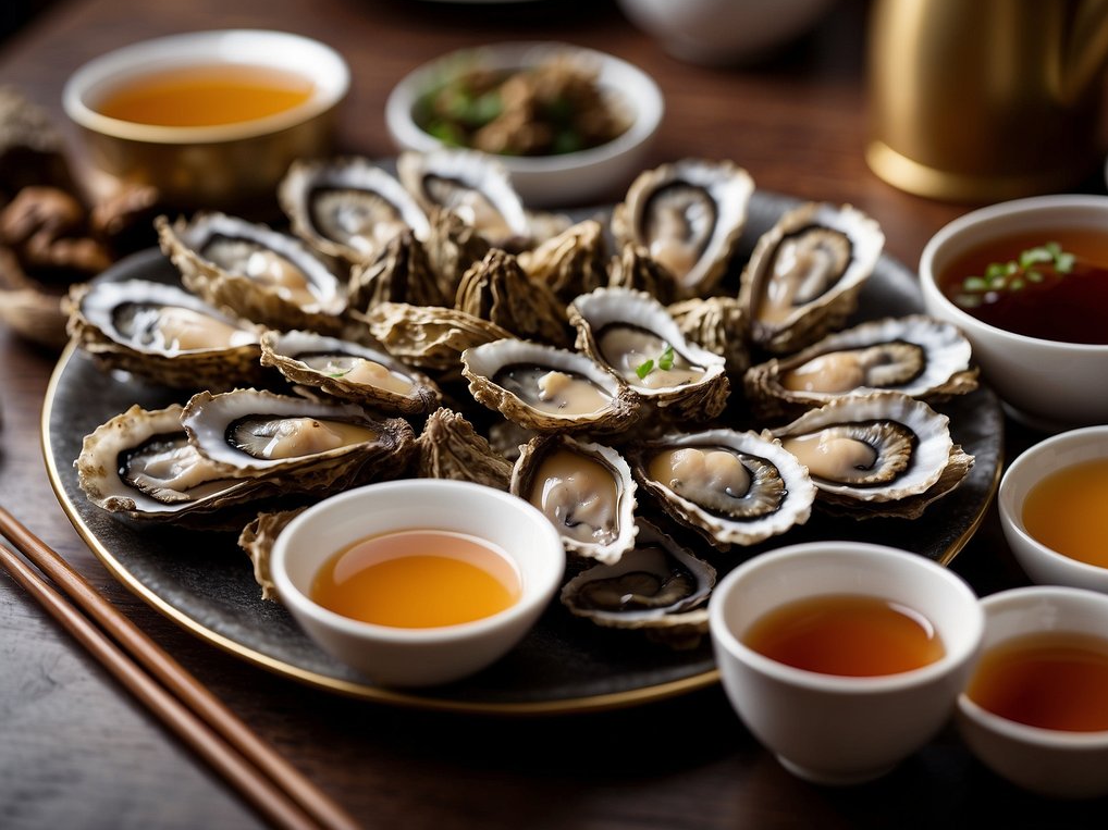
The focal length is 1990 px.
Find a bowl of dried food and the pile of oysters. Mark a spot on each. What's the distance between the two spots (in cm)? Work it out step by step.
Bowl of dried food: at (533, 116), depth ≈ 88.3 cm
Pile of oysters: at (527, 367), depth ≈ 69.1 cm
Gap in the image plane ≈ 11.3 cm
Depth gap = 88.3 - 69.1 = 19.2 cm
Straight-line distance = sqrt(gap in the image plane^2 + depth gap^2) = sqrt(11.3^2 + 19.2^2) = 22.3 cm
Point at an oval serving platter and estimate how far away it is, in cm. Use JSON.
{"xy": [556, 640], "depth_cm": 61.9}
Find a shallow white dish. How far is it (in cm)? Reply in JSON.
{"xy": [546, 168], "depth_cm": 85.0}
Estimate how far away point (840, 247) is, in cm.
76.6
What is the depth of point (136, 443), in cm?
67.0
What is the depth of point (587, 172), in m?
0.86
